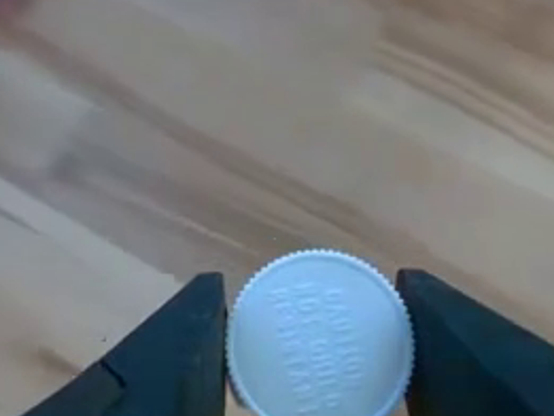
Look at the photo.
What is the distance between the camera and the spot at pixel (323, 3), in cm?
It's roughly 27.4 cm from the lens.
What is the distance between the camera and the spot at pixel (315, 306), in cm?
It's roughly 9.9 cm from the lens.
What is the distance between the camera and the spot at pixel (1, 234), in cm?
It's roughly 26.2 cm from the lens.
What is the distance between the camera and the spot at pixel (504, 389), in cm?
It's roughly 7.0 cm from the lens.
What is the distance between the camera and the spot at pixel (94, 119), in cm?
It's roughly 27.0 cm from the lens.
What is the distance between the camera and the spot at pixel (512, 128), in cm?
It's roughly 25.6 cm from the lens.
